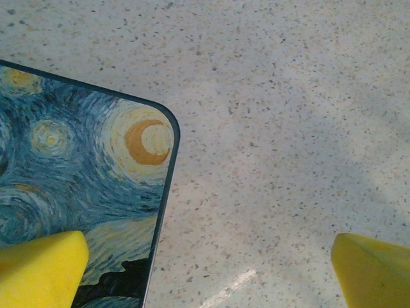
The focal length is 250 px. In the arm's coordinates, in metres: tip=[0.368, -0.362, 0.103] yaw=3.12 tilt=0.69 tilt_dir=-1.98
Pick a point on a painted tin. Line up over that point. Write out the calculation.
Painted tin: pixel (84, 167)
Where the gripper would land: (171, 220)
Gap right in the picture ≈ -0.048 m
Gap up in the picture ≈ 0.029 m
Picture right, in the arm's axes = (cos(yaw), sin(yaw)) = (cos(3.12), sin(3.12)) = (-1.000, 0.022)
Picture up, in the arm's axes = (-sin(yaw), cos(yaw)) = (-0.022, -1.000)
Move = gap right × picture right + gap up × picture up = -0.048 × (-1.000, 0.022) + 0.029 × (-0.022, -1.000) = (0.047, -0.030) m
Goal = tip + move = (0.368, -0.362) + (0.047, -0.030) = (0.415, -0.392) m
Distance to move = √(0.047² + (-0.030)²) = 0.056 m
Lined up already (within 0.02 m)? 0.056 ≥ 0.02, so no
